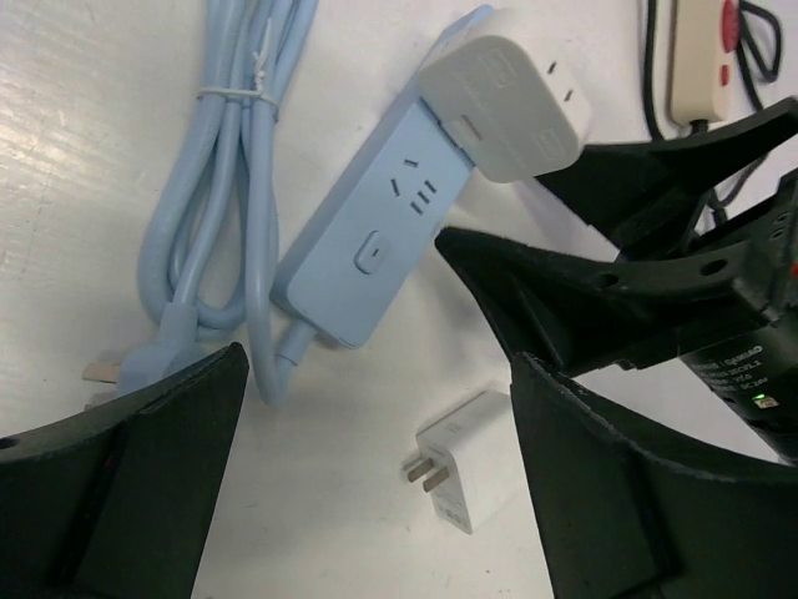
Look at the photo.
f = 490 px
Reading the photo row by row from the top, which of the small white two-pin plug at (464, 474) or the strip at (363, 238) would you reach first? the strip
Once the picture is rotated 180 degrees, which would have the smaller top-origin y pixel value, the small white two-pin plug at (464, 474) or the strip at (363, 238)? the small white two-pin plug
